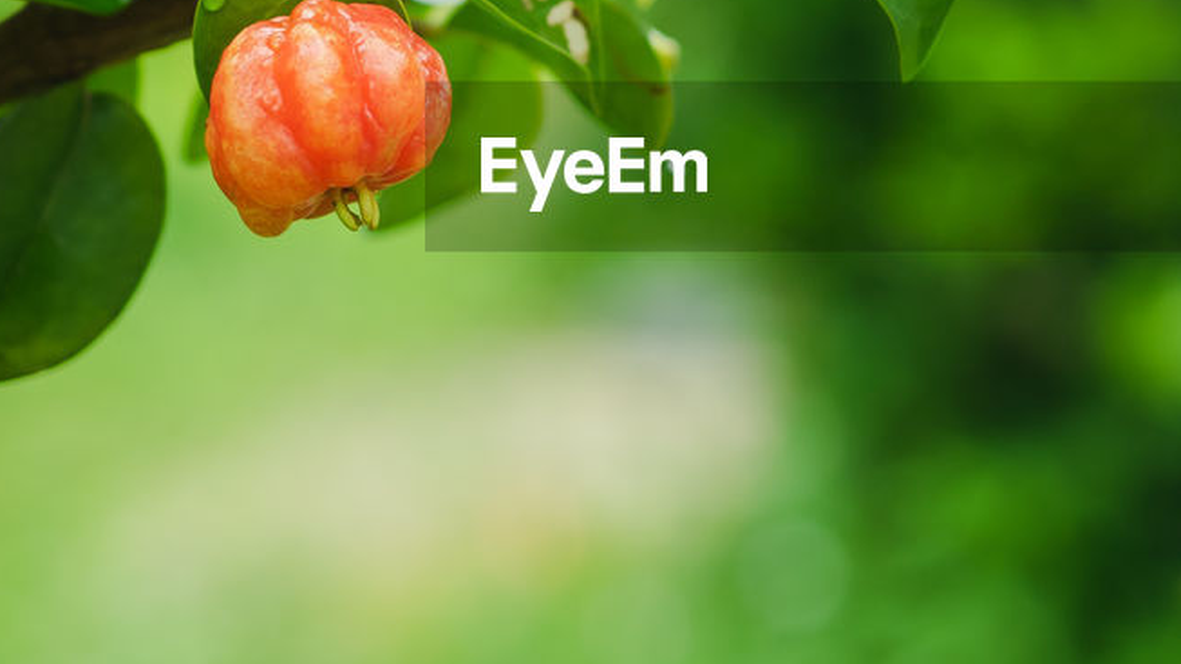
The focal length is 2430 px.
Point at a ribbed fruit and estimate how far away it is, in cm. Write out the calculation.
Location: (324, 113)
Opposite edges: (217, 178), (433, 47)
Span in the image = √((433 − 217)² + (178 − 47)²) = 253 px
Real span ≈ 2.7 cm
Distance = focal length × real span ÷ span in the image = 2430 × 2.7 ÷ 253 = 25.9 cm
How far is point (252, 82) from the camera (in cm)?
26.0
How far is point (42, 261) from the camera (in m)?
0.324
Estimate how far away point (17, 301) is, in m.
0.323
